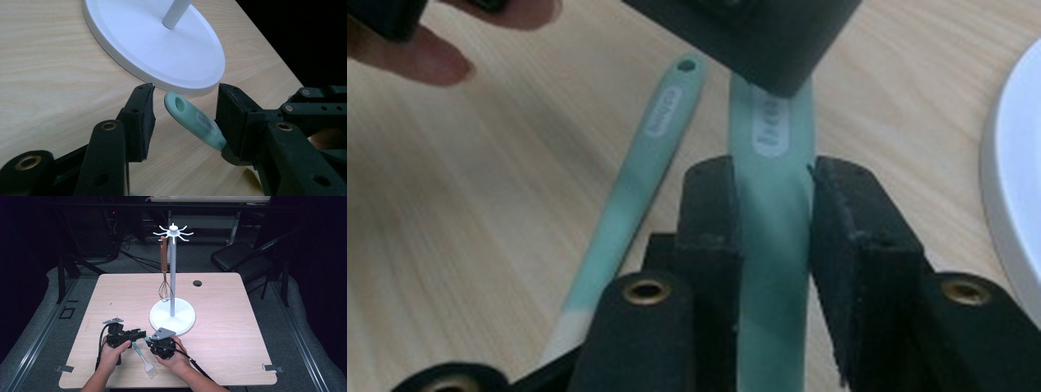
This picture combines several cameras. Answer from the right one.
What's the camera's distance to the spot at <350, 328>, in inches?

About 6.4 inches.

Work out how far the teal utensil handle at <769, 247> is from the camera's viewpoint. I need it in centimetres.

About 8.8 centimetres.

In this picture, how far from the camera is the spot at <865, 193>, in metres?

About 0.083 metres.

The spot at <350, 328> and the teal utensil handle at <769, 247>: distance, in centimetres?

About 13.3 centimetres.

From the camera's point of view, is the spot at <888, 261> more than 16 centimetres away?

No.

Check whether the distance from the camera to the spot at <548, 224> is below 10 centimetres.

No.

